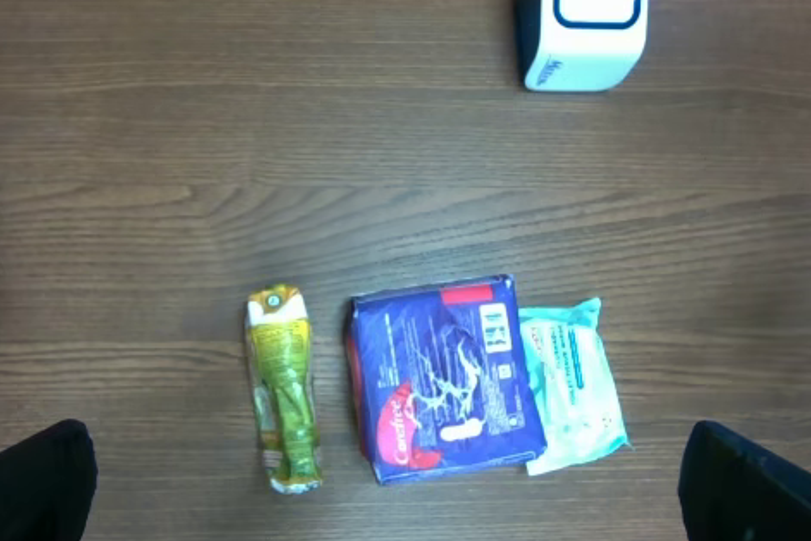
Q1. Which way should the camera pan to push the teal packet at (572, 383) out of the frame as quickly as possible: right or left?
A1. Left.

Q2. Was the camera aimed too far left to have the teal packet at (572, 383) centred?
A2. Yes.

